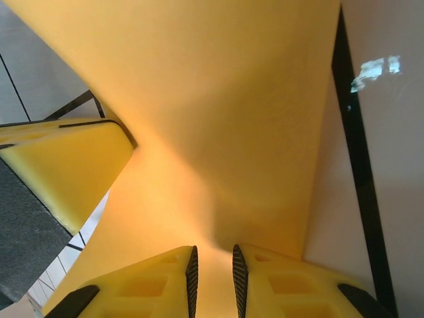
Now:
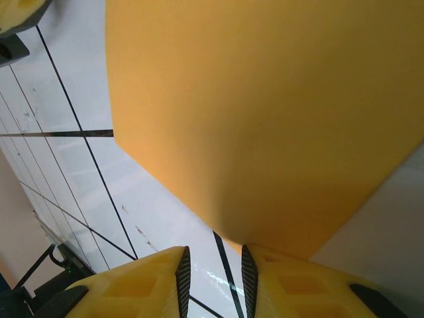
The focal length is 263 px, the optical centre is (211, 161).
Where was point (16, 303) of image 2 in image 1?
out of view
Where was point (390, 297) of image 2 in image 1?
on the gripper
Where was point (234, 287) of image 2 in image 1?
out of view
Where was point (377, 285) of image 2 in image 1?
on the gripper
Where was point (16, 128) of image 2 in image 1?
hidden
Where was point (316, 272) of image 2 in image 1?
on the gripper
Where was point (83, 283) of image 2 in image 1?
on the gripper
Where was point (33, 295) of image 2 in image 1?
out of view
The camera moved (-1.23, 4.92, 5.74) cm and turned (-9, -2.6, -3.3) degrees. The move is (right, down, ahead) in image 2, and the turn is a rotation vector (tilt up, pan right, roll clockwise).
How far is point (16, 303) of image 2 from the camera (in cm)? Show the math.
In image 1: out of view, so can't triangulate
Depth by eye ≈ 35.4 cm
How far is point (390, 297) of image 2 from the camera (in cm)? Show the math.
In image 1: it moves with the camera, so can't triangulate
Depth by eye ≈ 6.2 cm
